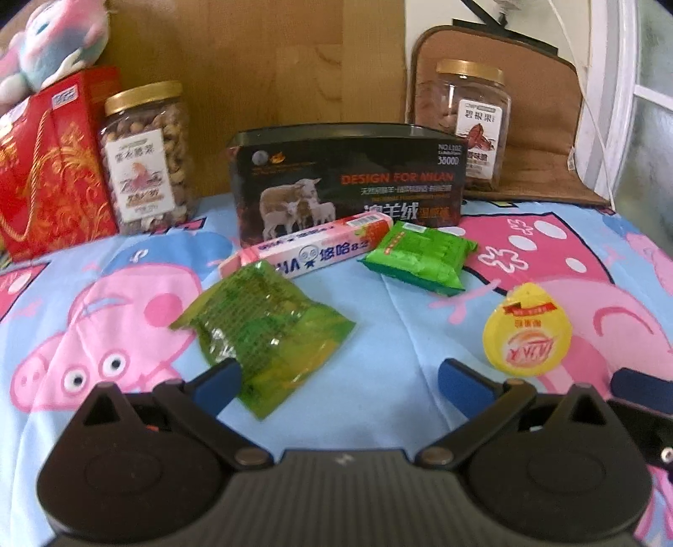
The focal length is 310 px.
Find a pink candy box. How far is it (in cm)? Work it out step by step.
Location: (321, 245)
Opposite edges: (300, 230), (313, 270)
Size in pixels = √((313 - 300)² + (270 - 230)²) = 42 px
True size ≈ 2.9 cm
Depth = focal length × true size / size in pixels = 310 × 2.9 / 42 = 21.4 cm
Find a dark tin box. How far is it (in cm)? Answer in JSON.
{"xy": [295, 177], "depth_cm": 22.0}
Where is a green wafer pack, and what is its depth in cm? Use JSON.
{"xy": [255, 318], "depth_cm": 16.5}
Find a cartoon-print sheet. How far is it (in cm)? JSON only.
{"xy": [89, 331], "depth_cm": 16.2}
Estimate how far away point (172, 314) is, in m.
0.180
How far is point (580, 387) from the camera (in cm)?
7.9
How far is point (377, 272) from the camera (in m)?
0.216
